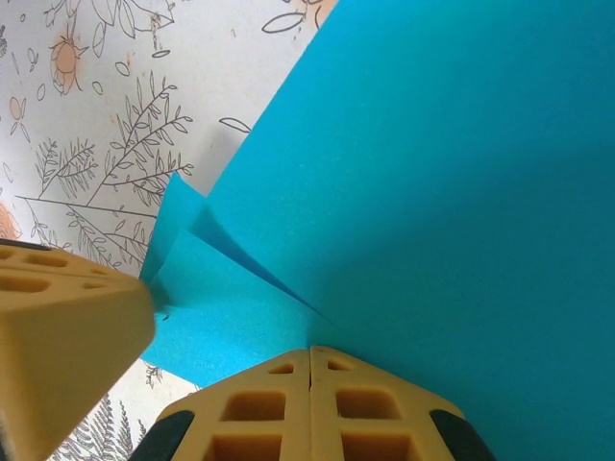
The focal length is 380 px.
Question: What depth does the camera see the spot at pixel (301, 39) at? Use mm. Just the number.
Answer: 81

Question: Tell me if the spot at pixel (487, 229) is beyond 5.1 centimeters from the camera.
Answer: yep

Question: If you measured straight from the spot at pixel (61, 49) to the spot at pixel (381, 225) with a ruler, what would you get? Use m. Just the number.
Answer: 0.133

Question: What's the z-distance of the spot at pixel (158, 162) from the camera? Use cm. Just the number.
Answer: 11.5

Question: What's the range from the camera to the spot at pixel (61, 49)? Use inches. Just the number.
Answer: 5.2

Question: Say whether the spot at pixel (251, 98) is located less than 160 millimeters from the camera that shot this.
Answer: yep

